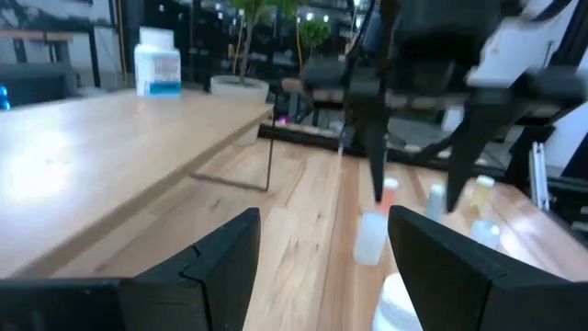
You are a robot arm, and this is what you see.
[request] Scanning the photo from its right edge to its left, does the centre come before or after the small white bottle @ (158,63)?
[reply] Before.
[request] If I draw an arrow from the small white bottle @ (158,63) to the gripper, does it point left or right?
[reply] Right.
